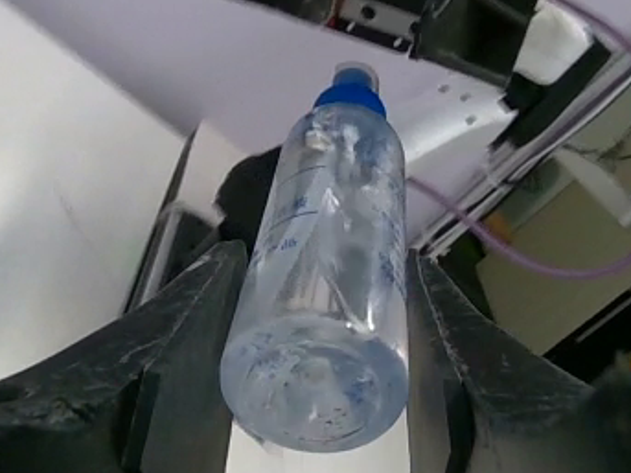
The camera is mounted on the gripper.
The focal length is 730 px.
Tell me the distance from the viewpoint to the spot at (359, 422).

Somewhere near 12.3 cm.

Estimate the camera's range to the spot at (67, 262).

Depth: 52.1 cm.

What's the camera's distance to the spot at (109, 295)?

It's roughly 52.9 cm from the lens.

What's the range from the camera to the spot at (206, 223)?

Close to 67.0 cm.

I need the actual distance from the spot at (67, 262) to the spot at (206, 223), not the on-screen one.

Somewhere around 17.0 cm.

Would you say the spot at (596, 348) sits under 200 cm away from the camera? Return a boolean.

false

